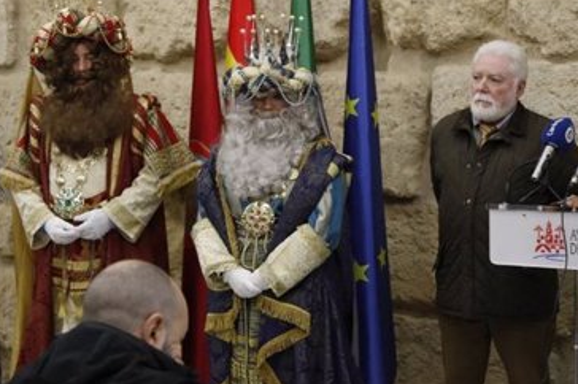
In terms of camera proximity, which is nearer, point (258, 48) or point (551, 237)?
point (551, 237)

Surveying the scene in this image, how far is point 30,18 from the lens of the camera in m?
5.43

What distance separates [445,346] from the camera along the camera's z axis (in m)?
4.14

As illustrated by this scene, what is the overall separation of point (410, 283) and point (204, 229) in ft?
2.95

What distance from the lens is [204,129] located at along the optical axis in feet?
15.4

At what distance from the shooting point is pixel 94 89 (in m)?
4.34

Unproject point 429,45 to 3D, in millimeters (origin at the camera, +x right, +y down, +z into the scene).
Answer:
(496, -518, 4540)

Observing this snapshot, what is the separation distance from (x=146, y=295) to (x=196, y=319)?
2.29m

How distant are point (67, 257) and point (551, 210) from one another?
73.1 inches

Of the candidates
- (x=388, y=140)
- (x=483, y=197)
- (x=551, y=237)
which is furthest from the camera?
(x=388, y=140)

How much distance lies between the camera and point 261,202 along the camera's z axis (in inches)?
160

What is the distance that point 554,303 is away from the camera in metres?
3.94

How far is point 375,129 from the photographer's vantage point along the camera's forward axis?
434 cm

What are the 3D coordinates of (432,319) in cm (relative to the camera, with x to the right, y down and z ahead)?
(52, 46, 461)

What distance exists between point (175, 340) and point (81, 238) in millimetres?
2003

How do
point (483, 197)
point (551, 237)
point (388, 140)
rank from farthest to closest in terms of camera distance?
1. point (388, 140)
2. point (483, 197)
3. point (551, 237)

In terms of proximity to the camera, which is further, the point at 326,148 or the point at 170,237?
the point at 170,237

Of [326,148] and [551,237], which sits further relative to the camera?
[326,148]

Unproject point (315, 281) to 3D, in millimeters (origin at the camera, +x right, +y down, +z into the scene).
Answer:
(82, 281, 4003)

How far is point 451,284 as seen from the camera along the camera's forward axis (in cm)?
403

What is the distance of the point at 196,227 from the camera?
4.14 meters

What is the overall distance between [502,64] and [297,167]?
71 centimetres

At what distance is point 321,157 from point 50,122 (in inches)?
38.6
